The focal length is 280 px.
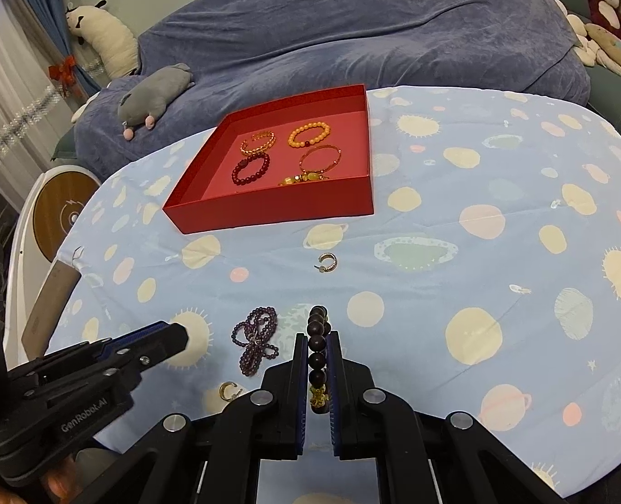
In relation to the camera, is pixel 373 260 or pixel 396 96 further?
pixel 396 96

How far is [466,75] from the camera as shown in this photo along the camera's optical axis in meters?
0.671

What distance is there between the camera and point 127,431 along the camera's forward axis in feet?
0.635

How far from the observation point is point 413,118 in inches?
14.24

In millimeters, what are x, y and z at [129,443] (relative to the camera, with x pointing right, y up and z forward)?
(-181, -182, 185)

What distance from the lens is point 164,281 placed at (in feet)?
0.977

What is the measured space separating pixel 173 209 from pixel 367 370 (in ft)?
0.941

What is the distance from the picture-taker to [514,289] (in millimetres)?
182

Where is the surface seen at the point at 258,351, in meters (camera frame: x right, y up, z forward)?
(-0.042, -0.079, 0.213)

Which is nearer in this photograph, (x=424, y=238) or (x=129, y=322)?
(x=424, y=238)

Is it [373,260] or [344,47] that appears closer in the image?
[373,260]

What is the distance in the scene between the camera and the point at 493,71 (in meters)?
0.633

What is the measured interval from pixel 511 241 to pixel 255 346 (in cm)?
24.2

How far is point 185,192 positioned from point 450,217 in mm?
314

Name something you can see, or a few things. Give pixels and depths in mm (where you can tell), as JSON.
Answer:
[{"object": "planet-print cloth", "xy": [521, 286], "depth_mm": 181}, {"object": "blue blanket", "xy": [362, 36], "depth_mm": 916}, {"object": "black bead bracelet", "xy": [317, 354]}]

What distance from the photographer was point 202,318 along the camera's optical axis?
251 mm

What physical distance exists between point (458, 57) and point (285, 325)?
95.8cm

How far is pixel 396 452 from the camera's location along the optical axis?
0.052m
